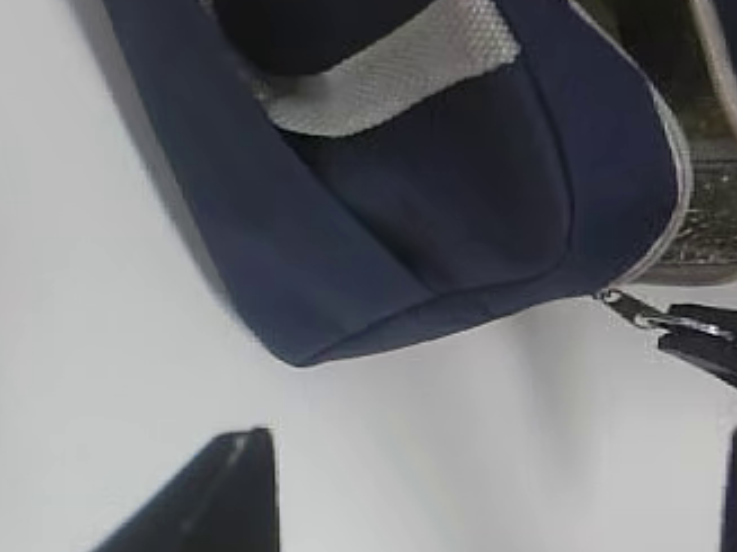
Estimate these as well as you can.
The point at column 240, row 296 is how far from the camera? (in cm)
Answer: I'd estimate 39.7 centimetres.
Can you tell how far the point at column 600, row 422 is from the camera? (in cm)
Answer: It's about 48.2 centimetres away.
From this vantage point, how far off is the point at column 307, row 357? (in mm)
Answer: It's 396 millimetres away.
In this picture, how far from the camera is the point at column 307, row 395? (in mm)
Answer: It's roughly 436 millimetres from the lens.
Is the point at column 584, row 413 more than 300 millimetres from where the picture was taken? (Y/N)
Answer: Y
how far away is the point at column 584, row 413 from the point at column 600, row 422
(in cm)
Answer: Estimated: 0.9 centimetres.
